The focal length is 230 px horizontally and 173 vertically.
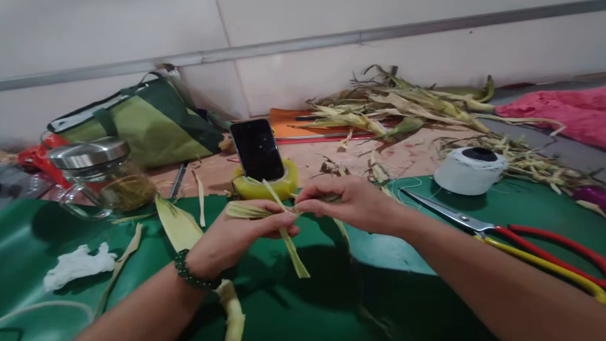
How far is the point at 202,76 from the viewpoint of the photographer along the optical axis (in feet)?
1.805

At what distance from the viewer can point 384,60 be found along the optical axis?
0.639 m

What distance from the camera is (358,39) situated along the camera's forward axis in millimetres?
545

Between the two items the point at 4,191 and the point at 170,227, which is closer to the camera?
the point at 170,227

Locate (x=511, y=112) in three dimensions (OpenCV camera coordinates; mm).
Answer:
(508, -198, 643)

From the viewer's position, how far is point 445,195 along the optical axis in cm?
44.4

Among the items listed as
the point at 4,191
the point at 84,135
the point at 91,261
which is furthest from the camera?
the point at 4,191

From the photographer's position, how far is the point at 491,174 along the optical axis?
402 mm

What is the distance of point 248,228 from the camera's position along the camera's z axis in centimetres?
25.6

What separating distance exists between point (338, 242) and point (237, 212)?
6.81 inches

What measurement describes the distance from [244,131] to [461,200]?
15.25 inches

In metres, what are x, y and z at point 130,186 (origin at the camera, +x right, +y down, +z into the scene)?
(-0.323, 0.041, 0.403)

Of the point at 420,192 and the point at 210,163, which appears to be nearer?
the point at 420,192

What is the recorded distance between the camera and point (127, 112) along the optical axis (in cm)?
38.7

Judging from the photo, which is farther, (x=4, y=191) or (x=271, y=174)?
(x=4, y=191)

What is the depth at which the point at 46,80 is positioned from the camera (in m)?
0.446

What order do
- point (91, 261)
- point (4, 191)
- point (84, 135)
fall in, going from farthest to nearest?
1. point (4, 191)
2. point (84, 135)
3. point (91, 261)

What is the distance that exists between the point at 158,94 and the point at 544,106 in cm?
87.4

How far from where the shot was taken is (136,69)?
48.3cm

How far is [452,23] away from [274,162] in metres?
0.656

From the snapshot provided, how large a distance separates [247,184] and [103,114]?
0.311m

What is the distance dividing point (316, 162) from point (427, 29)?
1.771 ft

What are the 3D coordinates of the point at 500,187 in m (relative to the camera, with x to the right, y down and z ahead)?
(0.321, 0.031, 0.455)
